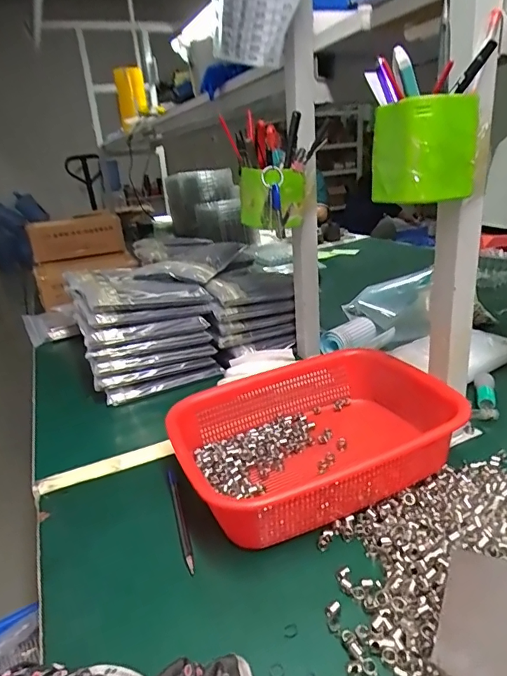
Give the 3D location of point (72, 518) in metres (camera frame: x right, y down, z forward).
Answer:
(-0.191, 0.190, 0.484)

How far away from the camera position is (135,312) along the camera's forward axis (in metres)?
0.71

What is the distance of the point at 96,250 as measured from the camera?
5.064 feet

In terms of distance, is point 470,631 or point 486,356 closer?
point 470,631

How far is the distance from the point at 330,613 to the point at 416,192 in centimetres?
34.2

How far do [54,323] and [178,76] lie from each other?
2.819 ft

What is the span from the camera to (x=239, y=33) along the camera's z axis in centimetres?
67.1

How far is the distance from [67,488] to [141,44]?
2623mm

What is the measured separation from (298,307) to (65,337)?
0.58 meters

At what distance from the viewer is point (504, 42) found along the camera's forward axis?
0.40 meters

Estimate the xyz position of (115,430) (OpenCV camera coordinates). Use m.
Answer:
(-0.220, 0.147, 0.732)

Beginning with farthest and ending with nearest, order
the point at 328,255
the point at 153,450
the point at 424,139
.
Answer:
the point at 328,255 > the point at 153,450 > the point at 424,139

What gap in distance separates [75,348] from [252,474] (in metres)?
0.73

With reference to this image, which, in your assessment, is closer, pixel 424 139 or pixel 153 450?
pixel 424 139

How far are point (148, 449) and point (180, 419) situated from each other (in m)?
0.09

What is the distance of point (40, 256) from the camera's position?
1.55 meters

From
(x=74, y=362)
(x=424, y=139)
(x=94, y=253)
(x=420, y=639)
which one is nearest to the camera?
(x=420, y=639)

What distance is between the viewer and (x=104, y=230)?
149.9 centimetres

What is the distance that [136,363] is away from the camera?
2.350 feet

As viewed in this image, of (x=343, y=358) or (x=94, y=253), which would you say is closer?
(x=343, y=358)

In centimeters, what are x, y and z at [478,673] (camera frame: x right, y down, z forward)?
(12.9, 19.3, 26.4)

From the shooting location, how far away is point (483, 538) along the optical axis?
360 mm

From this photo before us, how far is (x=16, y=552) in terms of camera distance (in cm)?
179.9
